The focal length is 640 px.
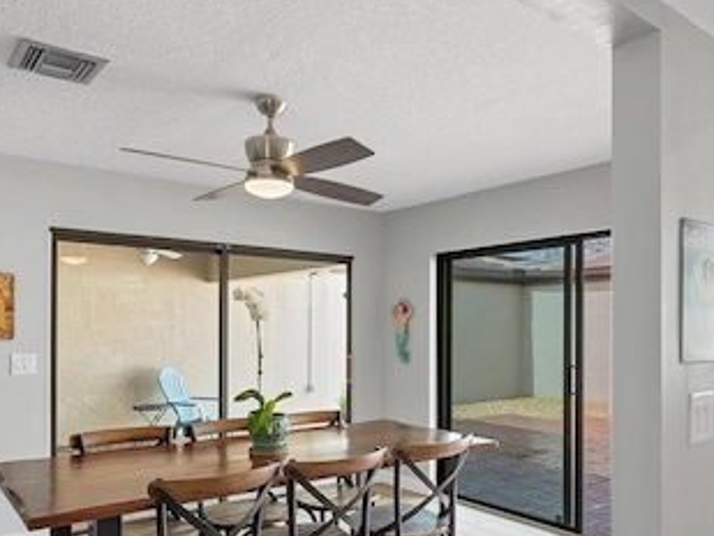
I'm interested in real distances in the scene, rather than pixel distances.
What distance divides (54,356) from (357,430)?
6.89 feet

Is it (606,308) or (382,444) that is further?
(606,308)

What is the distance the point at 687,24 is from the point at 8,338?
12.8ft

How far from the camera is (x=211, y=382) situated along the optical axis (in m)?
4.91

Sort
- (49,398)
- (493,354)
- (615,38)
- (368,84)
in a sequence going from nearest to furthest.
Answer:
(615,38) → (368,84) → (49,398) → (493,354)

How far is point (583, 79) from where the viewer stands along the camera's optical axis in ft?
9.66

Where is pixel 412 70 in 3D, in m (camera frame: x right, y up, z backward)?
(0.24, 0.82, -2.86)

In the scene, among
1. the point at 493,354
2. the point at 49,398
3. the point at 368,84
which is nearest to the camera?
the point at 368,84

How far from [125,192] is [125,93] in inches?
62.5

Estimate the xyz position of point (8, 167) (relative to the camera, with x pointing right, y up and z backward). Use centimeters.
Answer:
(-219, 60, -412)

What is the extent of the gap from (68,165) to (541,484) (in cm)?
396

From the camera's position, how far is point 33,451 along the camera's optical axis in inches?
157

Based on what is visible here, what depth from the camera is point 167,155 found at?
393 centimetres

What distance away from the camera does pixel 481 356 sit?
512cm

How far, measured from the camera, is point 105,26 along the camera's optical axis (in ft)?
8.09

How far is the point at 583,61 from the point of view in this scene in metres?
2.76

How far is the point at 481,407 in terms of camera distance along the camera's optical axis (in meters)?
5.06

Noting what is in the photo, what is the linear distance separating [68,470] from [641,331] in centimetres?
224

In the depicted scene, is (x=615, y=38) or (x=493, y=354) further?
(x=493, y=354)

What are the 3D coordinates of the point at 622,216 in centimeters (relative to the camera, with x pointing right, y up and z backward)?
(68, 12, -168)

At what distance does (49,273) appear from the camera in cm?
420

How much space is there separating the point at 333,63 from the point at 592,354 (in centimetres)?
273

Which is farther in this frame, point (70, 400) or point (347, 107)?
point (70, 400)
